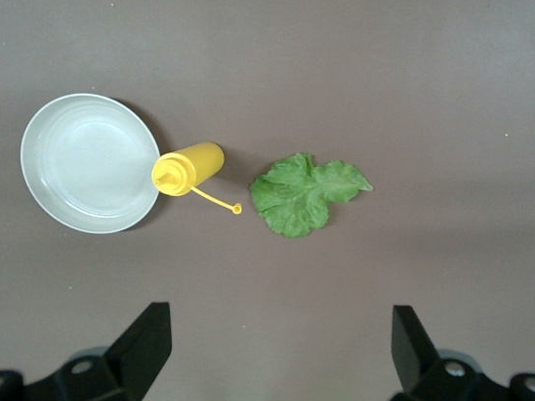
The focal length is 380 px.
Which of the green lettuce leaf or the yellow squeeze bottle at (181, 170) would a right-to-left scan of the image pass over second?
=> the yellow squeeze bottle
Suppose the camera faces due south. Is the green lettuce leaf on the east or west side of the yellow squeeze bottle at (181, 170)?
=> west
